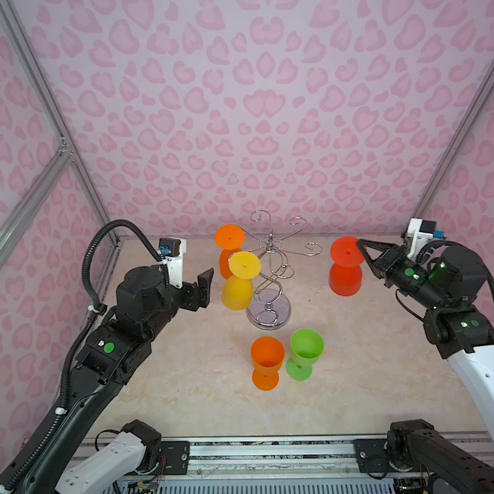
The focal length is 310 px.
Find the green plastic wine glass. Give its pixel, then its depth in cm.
(307, 345), 82.4 cm
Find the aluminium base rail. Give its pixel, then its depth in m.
(217, 466), 0.739 m
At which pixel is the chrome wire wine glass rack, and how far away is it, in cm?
(269, 307), 99.5 cm
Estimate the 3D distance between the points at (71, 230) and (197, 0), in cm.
73.2
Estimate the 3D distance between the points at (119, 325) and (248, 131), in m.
0.709
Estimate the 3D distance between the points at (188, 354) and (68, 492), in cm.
48.1
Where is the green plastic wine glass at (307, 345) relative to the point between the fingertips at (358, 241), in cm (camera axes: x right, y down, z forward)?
-7.7, 26.7, 15.9
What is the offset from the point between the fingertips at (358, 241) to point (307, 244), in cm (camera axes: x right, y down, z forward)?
-9.4, 0.1, 7.8
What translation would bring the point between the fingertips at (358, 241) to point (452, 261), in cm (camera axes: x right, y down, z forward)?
8.3, 4.3, -17.8
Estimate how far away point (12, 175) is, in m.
0.747
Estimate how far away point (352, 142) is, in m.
0.971
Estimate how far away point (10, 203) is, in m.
0.745
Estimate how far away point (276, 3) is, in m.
0.723
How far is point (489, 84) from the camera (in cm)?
81.3
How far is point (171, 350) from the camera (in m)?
0.936
